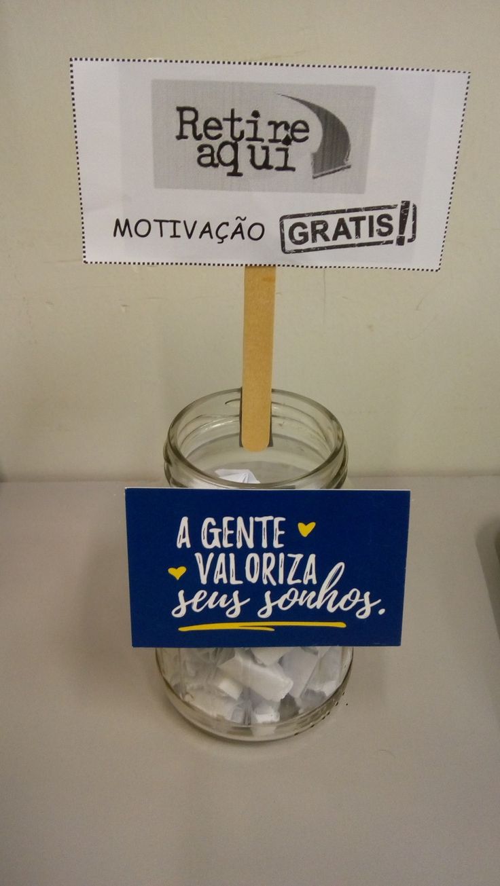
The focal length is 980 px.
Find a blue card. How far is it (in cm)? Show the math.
Location: (266, 568)
Endpoints: (130, 568), (404, 568)
Size in the image = 404 - 130 = 274 px
True size: about 9.2 cm
Depth = focal length * true size / size in the image = 980 * 9.2 / 274 = 32.9 cm
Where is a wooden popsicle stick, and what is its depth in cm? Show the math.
Location: (257, 357)
Endpoints: (253, 451), (262, 267)
Size in the image = sqrt((262 - 253)^2 + (451 - 267)^2) = 184 px
True size: about 6.2 cm
Depth = focal length * true size / size in the image = 980 * 6.2 / 184 = 33.0 cm
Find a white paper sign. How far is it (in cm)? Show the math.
Location: (265, 162)
Endpoints: (79, 159), (454, 168)
Size in the image = sqrt((454 - 79)^2 + (168 - 159)^2) = 375 px
True size: about 11.7 cm
Depth = focal length * true size / size in the image = 980 * 11.7 / 375 = 30.6 cm
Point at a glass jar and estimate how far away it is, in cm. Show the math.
Location: (255, 671)
Endpoints: (238, 392), (255, 740)
Size in the image = sqrt((255 - 238)^2 + (740 - 392)^2) = 348 px
True size: about 12.7 cm
Depth = focal length * true size / size in the image = 980 * 12.7 / 348 = 35.8 cm
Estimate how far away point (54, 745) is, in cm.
35.1
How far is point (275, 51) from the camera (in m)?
0.382
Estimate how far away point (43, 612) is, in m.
0.407
